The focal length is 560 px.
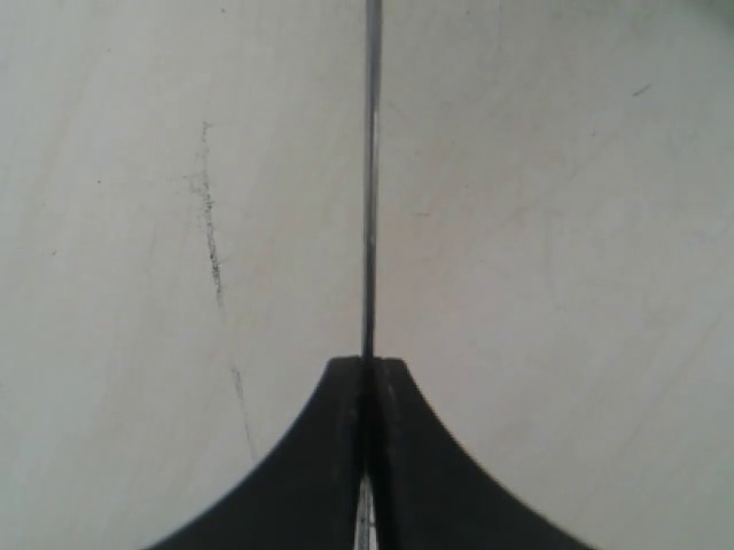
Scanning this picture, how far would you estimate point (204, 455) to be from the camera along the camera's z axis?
8.85 inches

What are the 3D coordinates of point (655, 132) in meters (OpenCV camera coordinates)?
(0.083, -0.034, 0.163)

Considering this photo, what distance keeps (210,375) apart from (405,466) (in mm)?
153

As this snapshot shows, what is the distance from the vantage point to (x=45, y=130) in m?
0.201

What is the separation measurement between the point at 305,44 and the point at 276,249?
0.222 ft

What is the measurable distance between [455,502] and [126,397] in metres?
0.190

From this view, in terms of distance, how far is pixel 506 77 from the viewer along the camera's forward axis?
0.167 meters

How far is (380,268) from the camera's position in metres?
0.190

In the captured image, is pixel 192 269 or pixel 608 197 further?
pixel 192 269

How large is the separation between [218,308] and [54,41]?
106 millimetres

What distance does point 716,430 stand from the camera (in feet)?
0.595

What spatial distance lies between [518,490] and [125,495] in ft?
0.524

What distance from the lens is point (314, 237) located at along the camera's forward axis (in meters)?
0.192

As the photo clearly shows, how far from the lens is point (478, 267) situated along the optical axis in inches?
7.23

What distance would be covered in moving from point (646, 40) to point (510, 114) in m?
0.040

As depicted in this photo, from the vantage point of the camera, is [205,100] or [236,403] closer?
[205,100]

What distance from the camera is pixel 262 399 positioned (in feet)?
0.698

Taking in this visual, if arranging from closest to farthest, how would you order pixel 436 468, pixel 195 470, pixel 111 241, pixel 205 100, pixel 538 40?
pixel 436 468 < pixel 538 40 < pixel 205 100 < pixel 111 241 < pixel 195 470

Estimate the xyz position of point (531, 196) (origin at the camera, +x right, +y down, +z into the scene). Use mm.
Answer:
(51, -17, 175)

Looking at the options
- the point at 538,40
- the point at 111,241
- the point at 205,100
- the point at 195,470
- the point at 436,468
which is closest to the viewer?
the point at 436,468

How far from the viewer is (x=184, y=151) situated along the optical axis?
19.3 centimetres

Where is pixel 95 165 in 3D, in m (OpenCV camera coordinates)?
(-0.095, -0.030, 0.201)

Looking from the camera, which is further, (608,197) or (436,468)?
(608,197)
